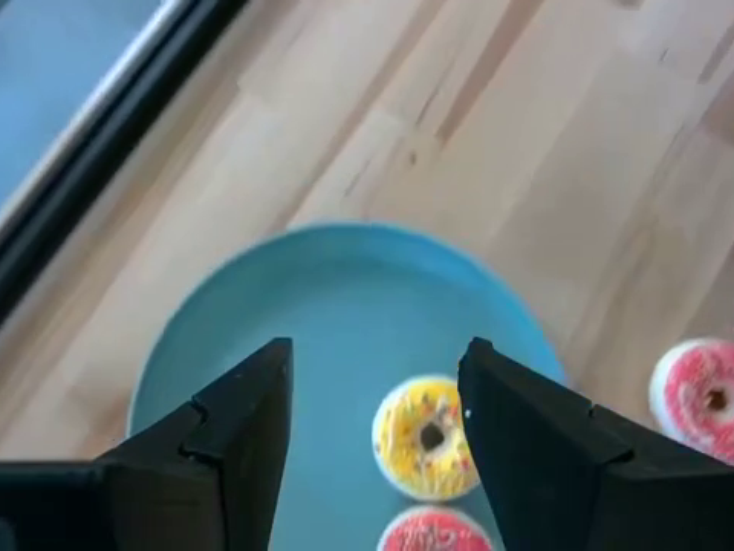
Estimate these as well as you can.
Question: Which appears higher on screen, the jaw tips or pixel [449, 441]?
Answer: the jaw tips

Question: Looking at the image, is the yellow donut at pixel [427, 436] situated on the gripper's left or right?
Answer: right

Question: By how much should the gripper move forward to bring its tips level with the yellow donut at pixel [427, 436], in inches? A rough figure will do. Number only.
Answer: 3

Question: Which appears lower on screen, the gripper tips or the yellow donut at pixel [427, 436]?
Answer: the yellow donut at pixel [427, 436]

